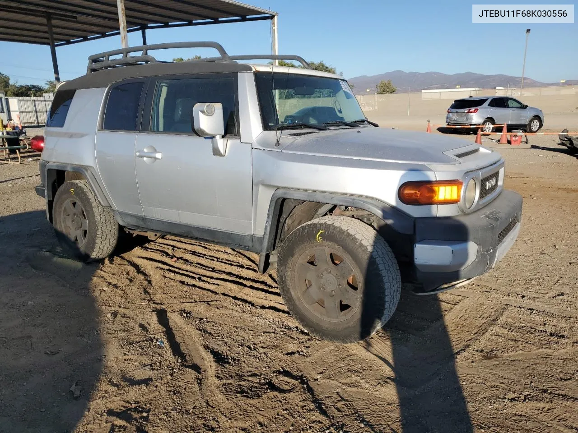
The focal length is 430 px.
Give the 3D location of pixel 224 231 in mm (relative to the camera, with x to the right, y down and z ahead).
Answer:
(-545, 124, 3643)

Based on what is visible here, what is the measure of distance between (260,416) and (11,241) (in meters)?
4.76

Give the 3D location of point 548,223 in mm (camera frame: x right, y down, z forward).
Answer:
(3599, 91, 5961)

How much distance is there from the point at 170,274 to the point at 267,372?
209 centimetres

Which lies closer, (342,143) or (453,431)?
(453,431)

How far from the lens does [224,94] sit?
3580mm

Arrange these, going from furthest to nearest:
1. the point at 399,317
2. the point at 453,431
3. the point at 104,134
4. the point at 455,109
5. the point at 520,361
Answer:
the point at 455,109
the point at 104,134
the point at 399,317
the point at 520,361
the point at 453,431

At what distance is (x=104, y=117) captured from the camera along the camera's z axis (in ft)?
14.2

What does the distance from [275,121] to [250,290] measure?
1648mm

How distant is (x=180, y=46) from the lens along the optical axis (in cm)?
407

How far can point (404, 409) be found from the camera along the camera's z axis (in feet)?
8.15

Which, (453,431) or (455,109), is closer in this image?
(453,431)

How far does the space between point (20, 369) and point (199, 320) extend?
128 cm

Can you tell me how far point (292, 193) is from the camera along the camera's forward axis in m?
3.15

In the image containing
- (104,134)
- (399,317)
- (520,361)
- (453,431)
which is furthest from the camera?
(104,134)

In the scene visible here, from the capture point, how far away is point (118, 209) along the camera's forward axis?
14.3 feet

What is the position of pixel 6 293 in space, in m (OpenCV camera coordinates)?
(-2.69, 0.73, 4.09)

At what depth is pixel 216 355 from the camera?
3062 mm

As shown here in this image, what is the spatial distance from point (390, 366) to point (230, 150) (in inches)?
78.6

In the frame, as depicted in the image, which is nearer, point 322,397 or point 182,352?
point 322,397

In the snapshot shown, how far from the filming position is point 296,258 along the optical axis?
3182 millimetres

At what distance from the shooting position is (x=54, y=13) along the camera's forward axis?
14.2 meters

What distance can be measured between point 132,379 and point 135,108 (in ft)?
8.16
